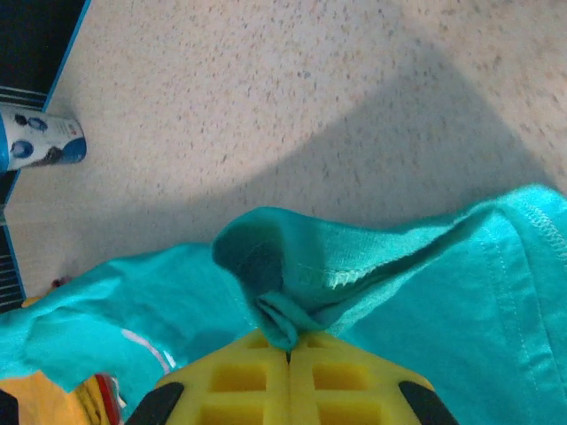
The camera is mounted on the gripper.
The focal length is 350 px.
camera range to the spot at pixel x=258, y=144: 27.1 cm
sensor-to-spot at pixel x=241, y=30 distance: 26.9 cm
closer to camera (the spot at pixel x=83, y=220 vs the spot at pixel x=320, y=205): the spot at pixel x=320, y=205
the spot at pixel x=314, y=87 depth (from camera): 23.4 cm
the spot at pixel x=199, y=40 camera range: 30.0 cm
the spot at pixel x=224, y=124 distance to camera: 29.2 cm
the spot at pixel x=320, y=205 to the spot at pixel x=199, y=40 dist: 18.6 cm
